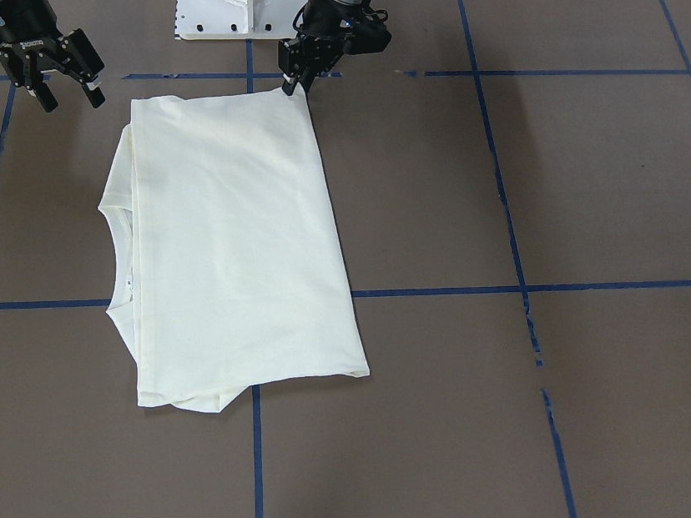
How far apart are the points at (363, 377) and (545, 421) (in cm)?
25.2
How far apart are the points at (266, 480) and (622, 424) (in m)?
0.485
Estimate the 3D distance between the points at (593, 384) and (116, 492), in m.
0.657
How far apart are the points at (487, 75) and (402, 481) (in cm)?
68.9
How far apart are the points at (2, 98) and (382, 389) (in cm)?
76.7
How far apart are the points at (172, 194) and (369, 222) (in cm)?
30.7
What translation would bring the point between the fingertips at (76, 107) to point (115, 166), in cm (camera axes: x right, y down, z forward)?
3.1, 7.6, 8.1
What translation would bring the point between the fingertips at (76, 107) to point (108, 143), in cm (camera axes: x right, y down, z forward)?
1.1, 3.6, 11.0
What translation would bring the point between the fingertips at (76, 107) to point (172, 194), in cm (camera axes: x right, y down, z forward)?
12.1, 12.1, 7.1
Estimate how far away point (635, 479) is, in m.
0.754
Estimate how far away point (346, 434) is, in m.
0.760
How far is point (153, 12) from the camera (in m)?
1.044
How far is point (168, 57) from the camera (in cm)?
101.1
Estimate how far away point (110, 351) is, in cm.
79.1
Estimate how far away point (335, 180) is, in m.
0.919
